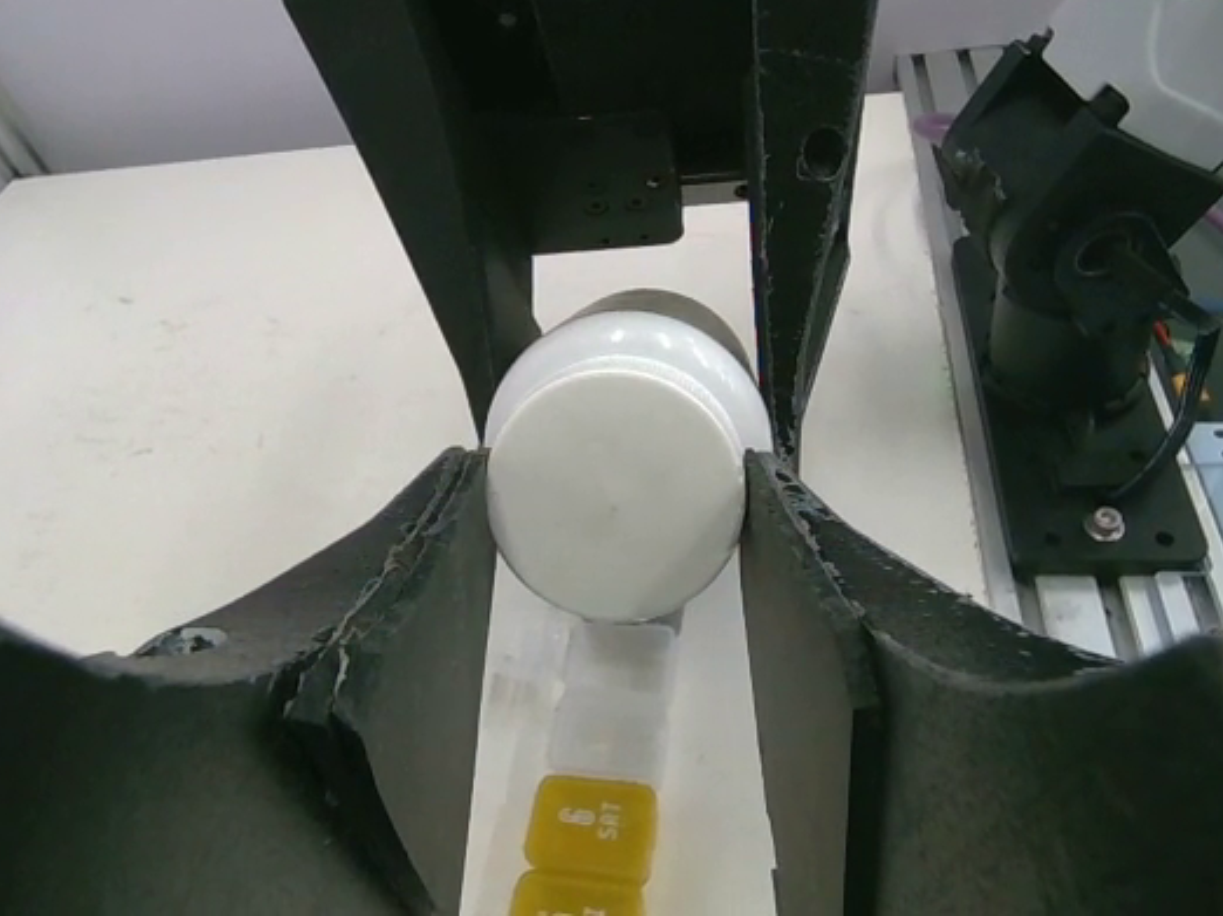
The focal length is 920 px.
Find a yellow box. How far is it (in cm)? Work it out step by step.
Pixel: (589, 823)
Edge pixels: (530, 820), (654, 836)
Apparent size = √((654 - 530)² + (836 - 820)²) = 125 px
True size ≈ 4.0 cm
Depth = focal length · true size / apparent size = 920 · 4.0 / 125 = 29.4 cm
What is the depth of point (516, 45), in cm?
17.8
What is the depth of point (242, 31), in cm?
67.5
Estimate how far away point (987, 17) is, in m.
0.610
